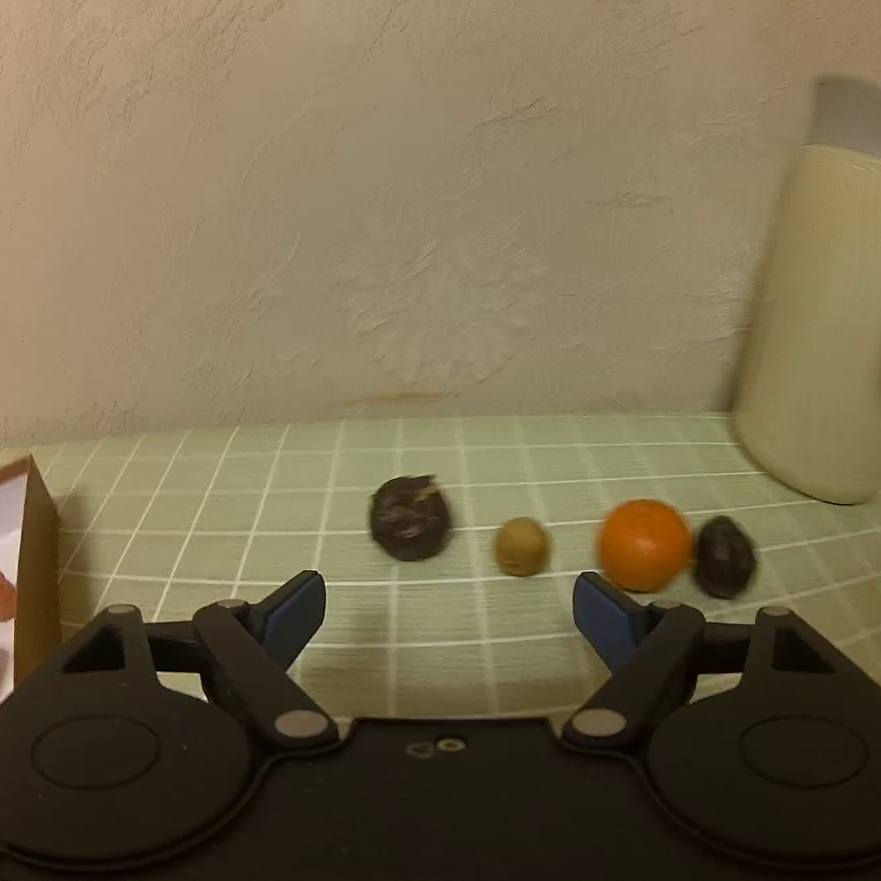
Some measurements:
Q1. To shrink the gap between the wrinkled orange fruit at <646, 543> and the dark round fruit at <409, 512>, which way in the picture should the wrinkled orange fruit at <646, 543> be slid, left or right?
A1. left

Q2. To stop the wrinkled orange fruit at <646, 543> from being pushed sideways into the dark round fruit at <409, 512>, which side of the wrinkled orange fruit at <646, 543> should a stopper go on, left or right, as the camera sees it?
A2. left

